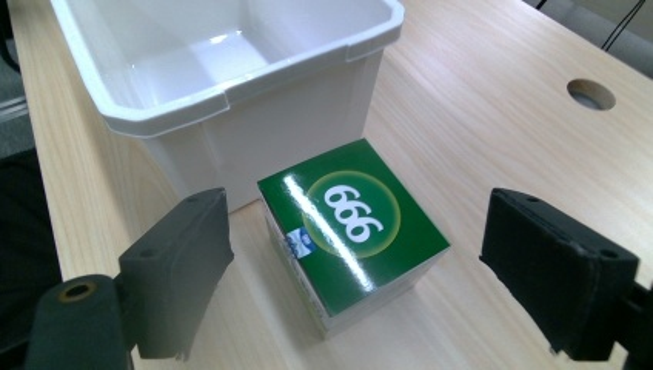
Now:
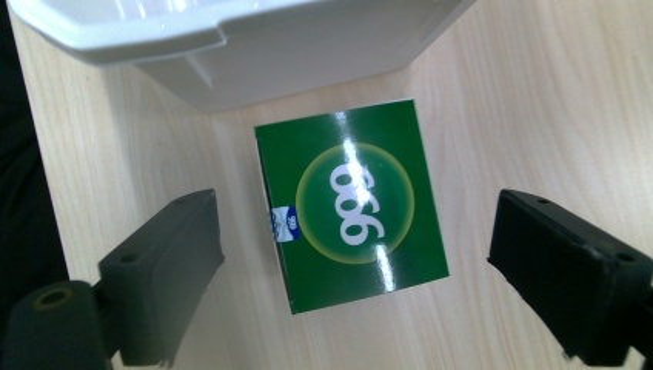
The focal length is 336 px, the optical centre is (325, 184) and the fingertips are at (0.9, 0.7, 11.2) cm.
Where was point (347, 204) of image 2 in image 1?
[344, 213]
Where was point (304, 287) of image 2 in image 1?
[332, 288]
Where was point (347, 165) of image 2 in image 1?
[335, 187]
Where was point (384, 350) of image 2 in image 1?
out of view
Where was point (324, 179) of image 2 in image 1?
[320, 201]
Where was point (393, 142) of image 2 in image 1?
[364, 165]
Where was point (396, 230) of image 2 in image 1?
[391, 223]
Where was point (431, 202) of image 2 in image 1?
[411, 198]
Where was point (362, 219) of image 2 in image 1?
[361, 221]
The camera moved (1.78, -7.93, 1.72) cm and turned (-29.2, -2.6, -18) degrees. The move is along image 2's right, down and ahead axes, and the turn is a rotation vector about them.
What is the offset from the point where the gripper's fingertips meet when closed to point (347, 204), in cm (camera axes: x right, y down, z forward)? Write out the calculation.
In image 1: (344, 213)
Lens distortion: small
With the camera's turn undone = (344, 213) rotated by (29.2, 2.6, 18) degrees = (380, 43)
Shift in y = 43 - 204 = -161 px
Pixels from centre = 43 - 184 = -141 px
Depth = (focal length × move down - pixels from centre × move ahead) / shift = (336 × (-7.93) - (-141) × 1.72) / (-161) = (-2664.48 - (-242.52)) / (-161) = -2421.96 / (-161) = 15.0 cm
Right of the camera = (x - centre x) × depth / focal length = (347 - 325) × 15.0 / 336 = 1.0 cm
Down from the camera = (y - centre y) × depth / focal length = (204 - 184) × 15.0 / 336 = 0.9 cm
From the fingertips = (right, down, depth) - fingertips = (1.0, 0.9, 15.0) - (0.9, 0.7, 11.2) = (0.1, 0.2, 3.8) cm
Would the fingertips close on that exact spot? no
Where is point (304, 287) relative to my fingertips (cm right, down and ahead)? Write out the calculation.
In image 1: (332, 288)
Lens distortion: small
With the camera's turn undone = (332, 288) rotated by (29.2, 2.6, 18) degrees = (342, 115)
Shift in y = 115 - 287 = -172 px
Pixels from centre = 115 - 184 = -69 px
Depth = (focal length × move down - pixels from centre × move ahead) / shift = (336 × (-7.93) - (-69) × 1.72) / (-172) = (-2664.48 - (-118.68)) / (-172) = -2545.8 / (-172) = 14.8 cm
Right of the camera = (x - centre x) × depth / focal length = (304 - 325) × 14.8 / 336 = -0.9 cm
Down from the camera = (y - centre y) × depth / focal length = (287 - 184) × 14.8 / 336 = 4.5 cm
From the fingertips = (right, down, depth) - fingertips = (-0.9, 4.5, 14.8) - (0.9, 0.7, 11.2) = (-1.8, 3.8, 3.6) cm
Would the fingertips close on that exact spot? no
